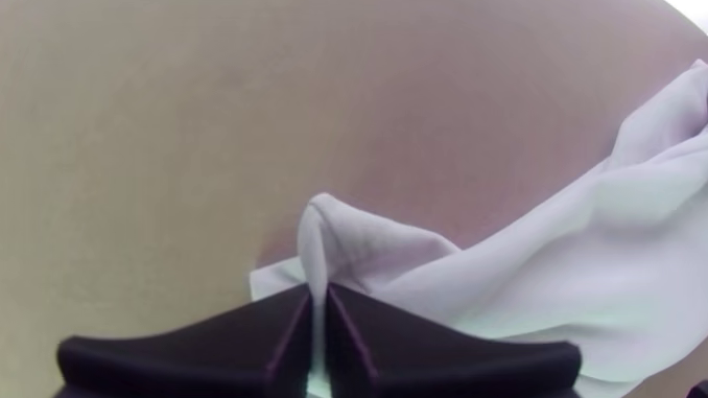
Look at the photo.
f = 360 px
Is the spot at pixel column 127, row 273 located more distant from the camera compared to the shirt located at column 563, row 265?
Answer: no
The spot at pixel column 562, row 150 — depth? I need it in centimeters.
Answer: Approximately 17.2 centimeters.
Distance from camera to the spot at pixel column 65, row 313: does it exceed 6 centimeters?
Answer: yes
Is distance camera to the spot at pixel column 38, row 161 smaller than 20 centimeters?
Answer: yes
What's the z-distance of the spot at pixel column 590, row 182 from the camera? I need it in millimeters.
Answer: The camera is 159 millimeters from the spot at pixel column 590, row 182.
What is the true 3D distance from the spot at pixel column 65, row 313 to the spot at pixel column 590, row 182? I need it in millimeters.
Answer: approx 251 millimeters
